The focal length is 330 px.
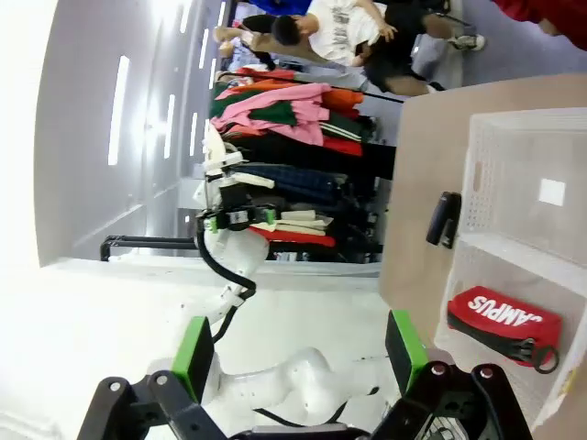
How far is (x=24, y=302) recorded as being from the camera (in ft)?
4.94

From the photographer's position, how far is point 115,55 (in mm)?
2295

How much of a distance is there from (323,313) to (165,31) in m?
3.58

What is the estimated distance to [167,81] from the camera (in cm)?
371.5

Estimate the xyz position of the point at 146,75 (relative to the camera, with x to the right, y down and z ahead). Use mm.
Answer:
(-1581, -1590, 3056)

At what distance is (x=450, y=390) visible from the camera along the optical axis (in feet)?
0.28

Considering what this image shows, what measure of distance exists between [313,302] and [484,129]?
5.222ft

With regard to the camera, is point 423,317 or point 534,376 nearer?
point 534,376

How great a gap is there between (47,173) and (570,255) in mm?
2388

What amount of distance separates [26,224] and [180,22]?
137.19 inches

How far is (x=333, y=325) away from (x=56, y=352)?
1780mm

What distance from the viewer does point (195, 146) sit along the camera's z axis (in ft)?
17.03

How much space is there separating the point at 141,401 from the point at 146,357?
1.94m

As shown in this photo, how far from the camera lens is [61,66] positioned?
161.1cm

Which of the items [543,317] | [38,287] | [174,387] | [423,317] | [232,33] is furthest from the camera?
[232,33]

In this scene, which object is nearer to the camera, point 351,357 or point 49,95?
point 49,95

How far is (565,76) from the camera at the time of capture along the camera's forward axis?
342 mm

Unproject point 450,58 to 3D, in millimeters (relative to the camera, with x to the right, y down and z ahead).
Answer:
(996, -1068, 1785)

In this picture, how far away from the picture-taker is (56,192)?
181.1cm

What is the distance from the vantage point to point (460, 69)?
1712 millimetres

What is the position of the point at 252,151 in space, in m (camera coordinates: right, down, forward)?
(-0.231, -0.401, 1.783)

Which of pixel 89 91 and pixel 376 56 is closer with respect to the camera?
pixel 376 56

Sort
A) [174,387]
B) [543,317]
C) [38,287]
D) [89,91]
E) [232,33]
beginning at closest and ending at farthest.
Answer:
[174,387] < [543,317] < [38,287] < [89,91] < [232,33]
